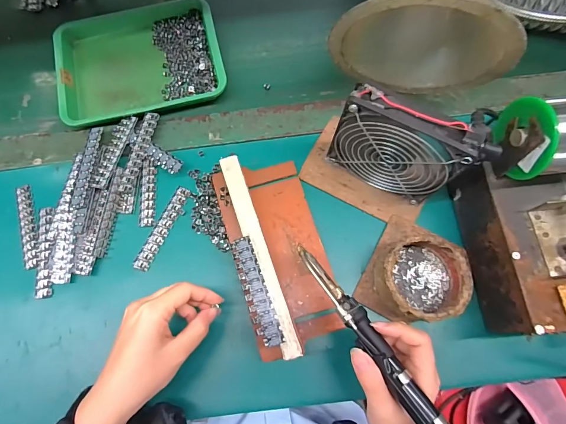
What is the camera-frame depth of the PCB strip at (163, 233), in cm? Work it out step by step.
Edges: (187, 189), (138, 270)
Actual size across the line of sight ≈ 11.1 cm
Apparent size = sqrt((187 - 138)^2 + (270 - 189)^2) = 95 px
Focal length ≈ 330 px
Depth = focal length * actual size / apparent size = 330 * 11.1 / 95 = 38.6 cm
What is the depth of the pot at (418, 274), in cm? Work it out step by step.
Edges: (374, 279), (473, 280)
Actual size across the line of sight ≈ 10.2 cm
Apparent size = sqrt((473 - 374)^2 + (280 - 279)^2) = 99 px
Depth = focal length * actual size / apparent size = 330 * 10.2 / 99 = 34.0 cm
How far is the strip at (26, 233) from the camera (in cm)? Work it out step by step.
Edges: (22, 186), (33, 269)
Actual size across the line of sight ≈ 10.1 cm
Apparent size = sqrt((33 - 22)^2 + (269 - 186)^2) = 84 px
Depth = focal length * actual size / apparent size = 330 * 10.1 / 84 = 39.7 cm
